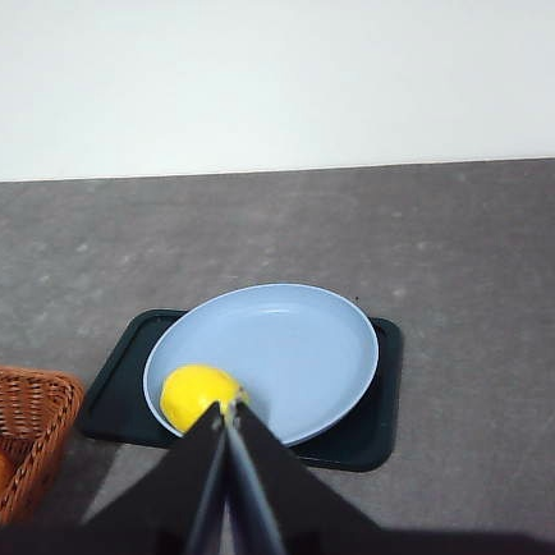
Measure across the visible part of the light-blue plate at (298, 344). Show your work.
True size: about 19.2 cm
Edge pixels: (152, 352), (373, 371)
Size in pixels = sqrt((373 - 152)^2 + (371 - 352)^2) = 222 px
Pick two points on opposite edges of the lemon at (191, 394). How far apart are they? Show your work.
True size: about 5.8 cm
Edge pixels: (161, 408), (231, 377)
Size in pixels = sqrt((231 - 161)^2 + (408 - 377)^2) = 77 px
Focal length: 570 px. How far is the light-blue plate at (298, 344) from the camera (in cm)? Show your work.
Depth = focal length * true size / size in pixels = 570 * 19.2 / 222 = 49.3 cm
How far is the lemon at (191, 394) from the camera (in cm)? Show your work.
Depth = focal length * true size / size in pixels = 570 * 5.8 / 77 = 42.9 cm
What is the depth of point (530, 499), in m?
0.376
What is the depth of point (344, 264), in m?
0.616
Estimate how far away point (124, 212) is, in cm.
80.2
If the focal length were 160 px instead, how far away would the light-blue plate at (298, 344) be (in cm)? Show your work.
Depth = focal length * true size / size in pixels = 160 * 19.2 / 222 = 13.8 cm
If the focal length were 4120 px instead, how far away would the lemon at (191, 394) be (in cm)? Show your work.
Depth = focal length * true size / size in pixels = 4120 * 5.8 / 77 = 310.3 cm
